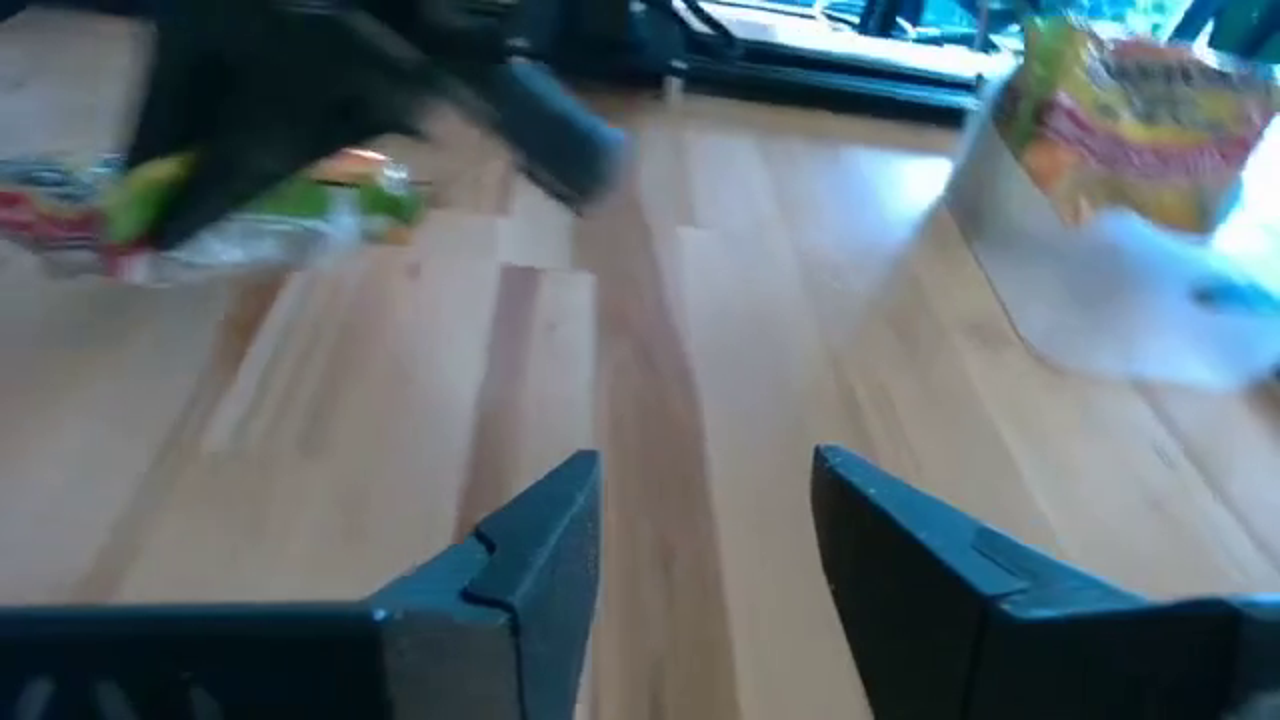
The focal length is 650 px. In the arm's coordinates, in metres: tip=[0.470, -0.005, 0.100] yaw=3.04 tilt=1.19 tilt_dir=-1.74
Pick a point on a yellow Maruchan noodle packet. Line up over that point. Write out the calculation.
Yellow Maruchan noodle packet: pixel (1131, 113)
Where the gripper would land: (632, 707)
Offset right in the picture ≈ 0.255 m
Offset up in the picture ≈ 0.282 m
Picture right, in the arm's axes = (cos(yaw), sin(yaw)) = (cos(3.04), sin(3.04)) = (-0.995, 0.101)
Picture up, in the arm's axes = (-sin(yaw), cos(yaw)) = (-0.101, -0.995)
Move = offset right × picture right + offset up × picture up = 0.255 × (-0.995, 0.101) + 0.282 × (-0.101, -0.995) = (-0.282, -0.255) m
New position = tip + move = (0.470, -0.005) + (-0.282, -0.255) = (0.188, -0.260) m
Length of the move = √((-0.282)² + (-0.255)²) = 0.380 m
Already lined up (within 0.02 m)? 0.380 ≥ 0.02, so no
